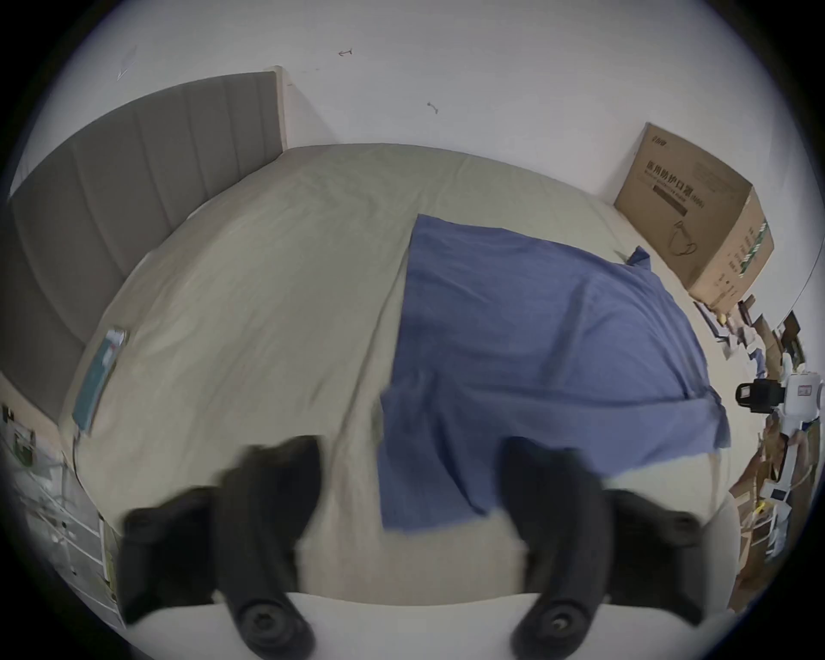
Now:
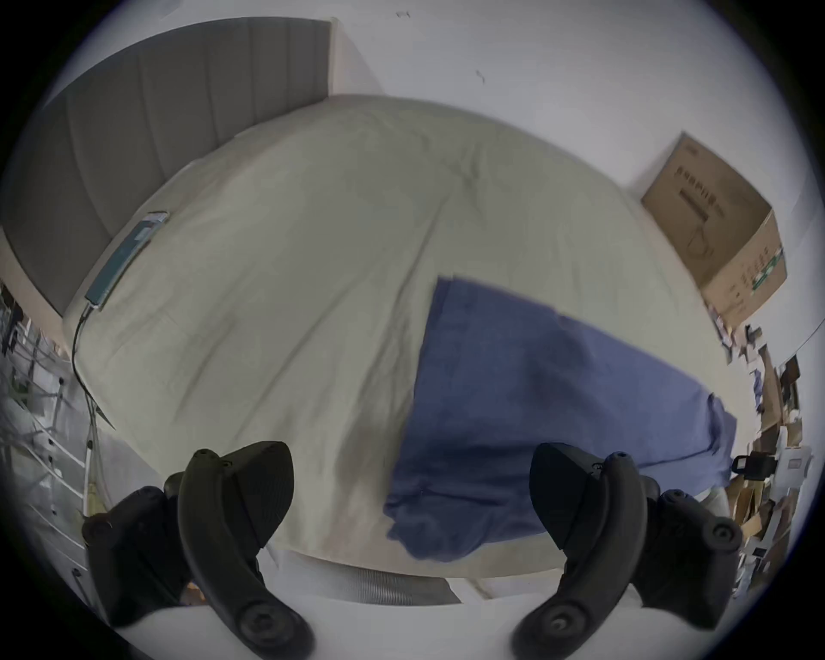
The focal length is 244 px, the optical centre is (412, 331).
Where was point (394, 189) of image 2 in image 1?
[323, 295]
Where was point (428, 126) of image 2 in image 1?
[373, 182]
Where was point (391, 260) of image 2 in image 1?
[317, 403]
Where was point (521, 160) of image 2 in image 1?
[476, 203]
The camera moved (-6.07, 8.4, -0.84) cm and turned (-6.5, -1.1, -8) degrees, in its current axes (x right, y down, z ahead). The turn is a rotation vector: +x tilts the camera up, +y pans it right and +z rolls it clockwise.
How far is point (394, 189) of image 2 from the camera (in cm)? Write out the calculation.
In image 1: (323, 295)
Lens distortion: too large to triangulate
Depth by eye ≈ 25.0 cm
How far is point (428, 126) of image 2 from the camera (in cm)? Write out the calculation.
In image 1: (373, 182)
Lens distortion: too large to triangulate
Depth by eye ≈ 41.8 cm
